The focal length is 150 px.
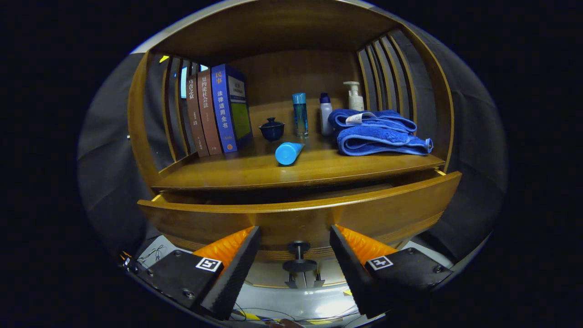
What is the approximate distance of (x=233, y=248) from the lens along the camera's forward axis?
9.3 cm

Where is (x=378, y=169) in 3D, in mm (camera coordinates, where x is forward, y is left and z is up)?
(176, -111, 0)

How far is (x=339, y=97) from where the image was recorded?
0.452m

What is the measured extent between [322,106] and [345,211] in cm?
35.9

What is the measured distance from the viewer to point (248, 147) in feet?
1.241

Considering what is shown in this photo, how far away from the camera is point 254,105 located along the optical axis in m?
0.470

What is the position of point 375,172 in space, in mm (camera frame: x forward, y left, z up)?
(171, -103, -4)

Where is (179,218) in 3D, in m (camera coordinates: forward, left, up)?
(0.125, 0.133, -0.064)

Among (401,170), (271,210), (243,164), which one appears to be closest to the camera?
(271,210)

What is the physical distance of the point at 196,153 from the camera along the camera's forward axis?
35.3 centimetres

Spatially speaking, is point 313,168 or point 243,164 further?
point 243,164

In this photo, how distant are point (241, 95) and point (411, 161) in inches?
19.09

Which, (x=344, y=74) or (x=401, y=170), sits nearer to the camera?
(x=401, y=170)

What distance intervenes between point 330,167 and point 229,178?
0.471 feet

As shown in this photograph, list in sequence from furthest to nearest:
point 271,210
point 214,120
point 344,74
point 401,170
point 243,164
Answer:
point 344,74 > point 214,120 > point 243,164 > point 401,170 > point 271,210

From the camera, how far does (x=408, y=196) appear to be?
0.116 meters

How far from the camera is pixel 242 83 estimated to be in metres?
0.398

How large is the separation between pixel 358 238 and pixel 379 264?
0.152 feet

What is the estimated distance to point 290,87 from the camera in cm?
44.0

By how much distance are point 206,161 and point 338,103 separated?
0.465 m

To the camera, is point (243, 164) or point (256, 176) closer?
point (256, 176)

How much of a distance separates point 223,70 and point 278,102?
0.790 ft

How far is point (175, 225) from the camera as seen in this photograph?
0.131 meters
